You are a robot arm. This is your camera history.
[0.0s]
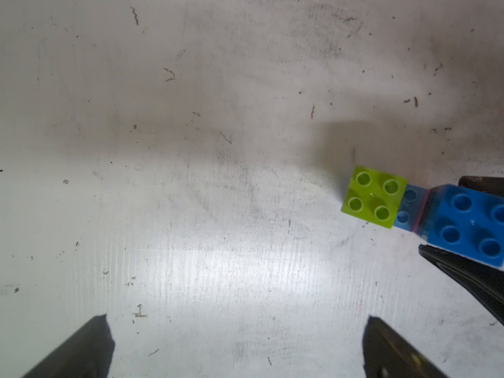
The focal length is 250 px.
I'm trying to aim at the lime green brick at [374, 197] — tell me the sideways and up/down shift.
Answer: Right: 3.8 inches and up: 0.0 inches
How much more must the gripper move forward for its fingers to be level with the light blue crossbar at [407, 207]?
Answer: Approx. 3.8 inches
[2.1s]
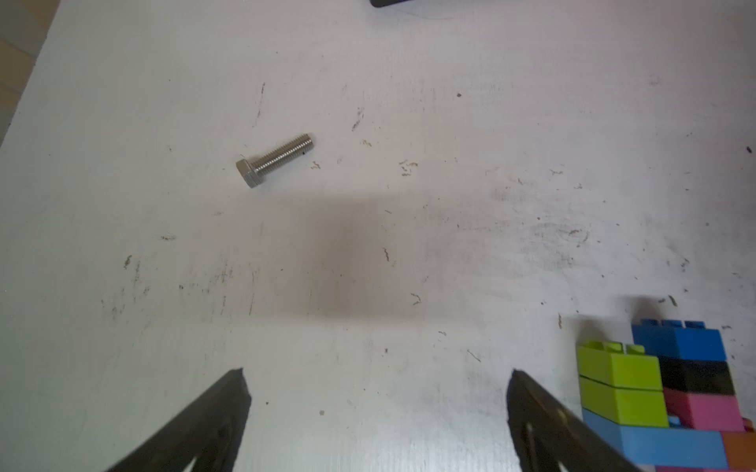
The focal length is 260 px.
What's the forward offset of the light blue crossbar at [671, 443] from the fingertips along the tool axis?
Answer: Approx. 1.1 inches
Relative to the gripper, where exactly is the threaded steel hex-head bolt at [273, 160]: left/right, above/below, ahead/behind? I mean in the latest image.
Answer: Left: 3.5 inches, up: 1.6 inches and forward: 6.6 inches
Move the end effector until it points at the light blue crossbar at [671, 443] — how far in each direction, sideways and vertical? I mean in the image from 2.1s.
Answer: Right: 7.2 inches and down: 3.7 inches
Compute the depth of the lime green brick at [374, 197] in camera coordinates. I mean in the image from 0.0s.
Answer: Approx. 7.0 inches
